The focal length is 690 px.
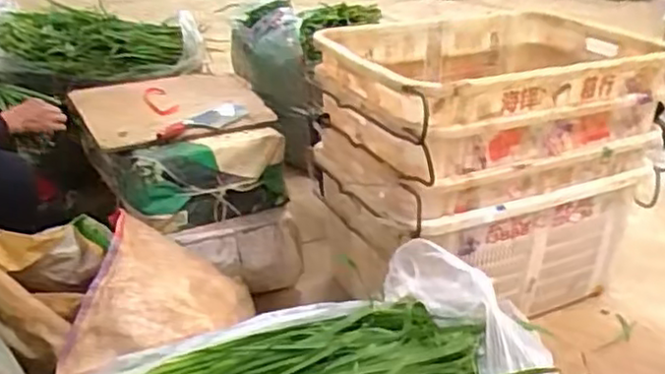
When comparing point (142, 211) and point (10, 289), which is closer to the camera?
point (10, 289)

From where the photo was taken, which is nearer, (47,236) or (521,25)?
(47,236)

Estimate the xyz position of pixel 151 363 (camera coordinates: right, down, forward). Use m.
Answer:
(-0.220, 0.214, 0.832)

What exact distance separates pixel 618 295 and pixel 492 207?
1.978 ft

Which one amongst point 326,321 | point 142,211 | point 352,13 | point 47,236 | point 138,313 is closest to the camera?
point 326,321

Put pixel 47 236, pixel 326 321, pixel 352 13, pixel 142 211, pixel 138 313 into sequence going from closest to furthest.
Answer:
1. pixel 326 321
2. pixel 138 313
3. pixel 47 236
4. pixel 142 211
5. pixel 352 13

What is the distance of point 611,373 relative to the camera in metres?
1.456

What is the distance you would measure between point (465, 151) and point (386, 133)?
15.1cm

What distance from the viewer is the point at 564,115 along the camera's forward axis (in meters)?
1.340

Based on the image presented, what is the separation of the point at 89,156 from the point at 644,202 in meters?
1.494

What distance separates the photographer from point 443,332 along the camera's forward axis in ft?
2.900

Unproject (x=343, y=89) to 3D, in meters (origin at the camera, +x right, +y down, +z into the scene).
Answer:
(0.023, -0.202, 1.413)

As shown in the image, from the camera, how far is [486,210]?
4.409ft

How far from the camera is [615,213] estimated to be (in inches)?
63.70

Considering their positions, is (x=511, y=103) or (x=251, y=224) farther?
(x=251, y=224)

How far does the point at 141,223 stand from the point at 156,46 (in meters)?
0.955

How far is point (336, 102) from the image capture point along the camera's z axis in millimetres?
1445

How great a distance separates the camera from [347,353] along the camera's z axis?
846 mm

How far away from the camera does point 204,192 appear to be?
5.295 ft

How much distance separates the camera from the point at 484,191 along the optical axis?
1324 mm

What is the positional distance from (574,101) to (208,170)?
0.816m

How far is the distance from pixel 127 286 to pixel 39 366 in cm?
19.1

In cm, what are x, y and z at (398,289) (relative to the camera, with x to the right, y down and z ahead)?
(9.1, 14.1, 93.8)
